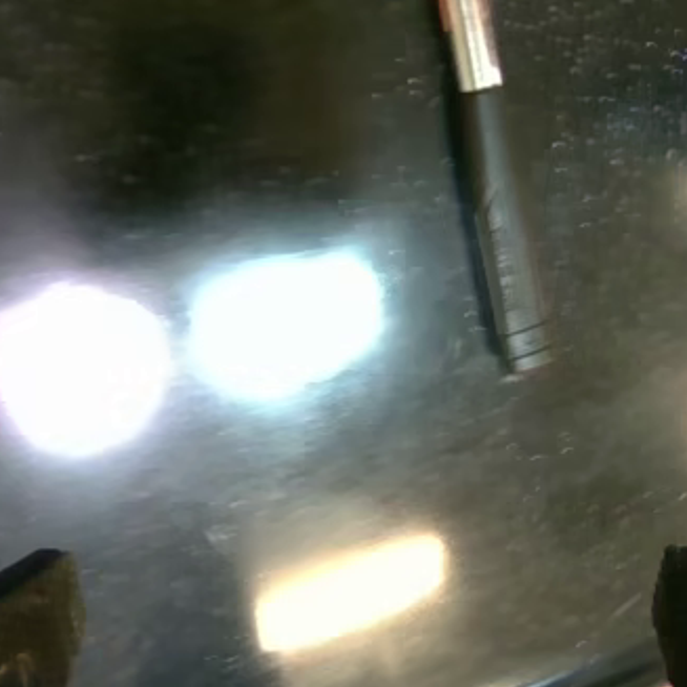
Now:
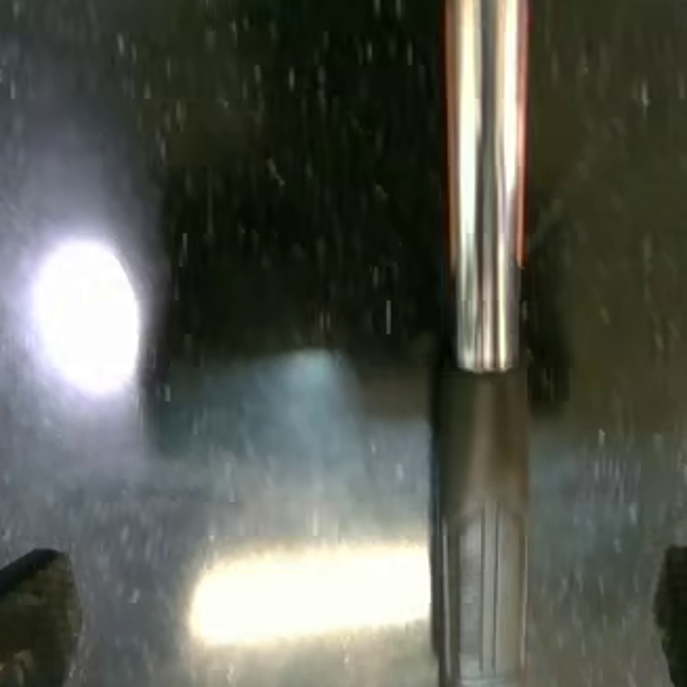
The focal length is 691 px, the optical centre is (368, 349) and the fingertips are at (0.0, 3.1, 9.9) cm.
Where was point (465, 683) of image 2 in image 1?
[510, 333]
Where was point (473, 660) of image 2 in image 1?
[517, 313]
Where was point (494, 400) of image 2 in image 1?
[494, 107]
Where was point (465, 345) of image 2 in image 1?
[468, 74]
